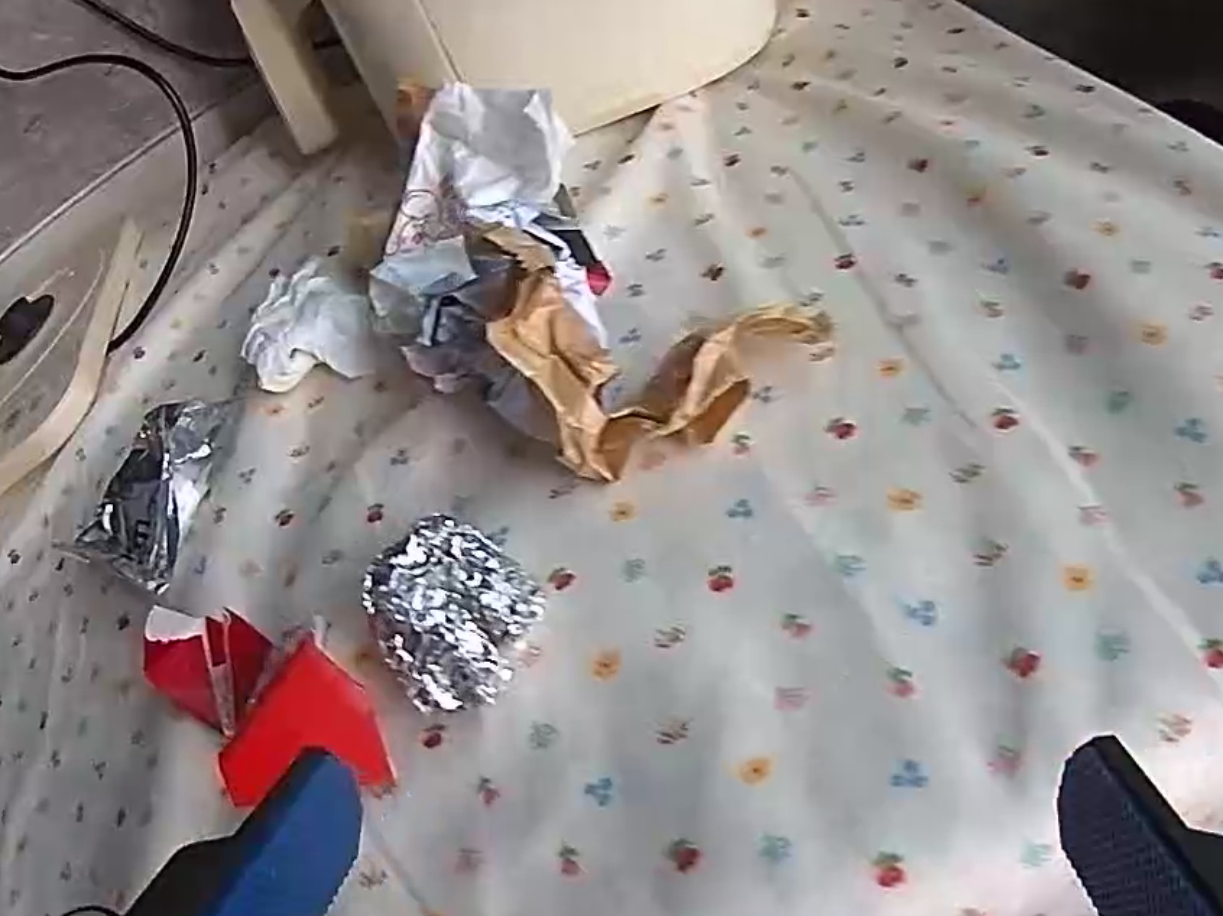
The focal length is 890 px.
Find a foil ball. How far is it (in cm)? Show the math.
Pixel: (454, 610)
Edge pixels: (388, 546), (507, 681)
Apparent span = √((507 - 388)² + (681 - 546)²) = 180 px
Physical span ≈ 4.5 cm
Depth = focal length × physical span / apparent span = 890 × 4.5 / 180 = 22.2 cm
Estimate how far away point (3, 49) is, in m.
0.41
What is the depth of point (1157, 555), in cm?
19.7
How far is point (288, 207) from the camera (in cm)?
44.4
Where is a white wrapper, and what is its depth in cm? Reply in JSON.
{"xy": [483, 155], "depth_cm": 32.0}
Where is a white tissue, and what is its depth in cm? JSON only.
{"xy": [302, 335], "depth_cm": 32.1}
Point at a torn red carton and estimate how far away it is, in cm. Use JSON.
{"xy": [273, 697], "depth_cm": 20.8}
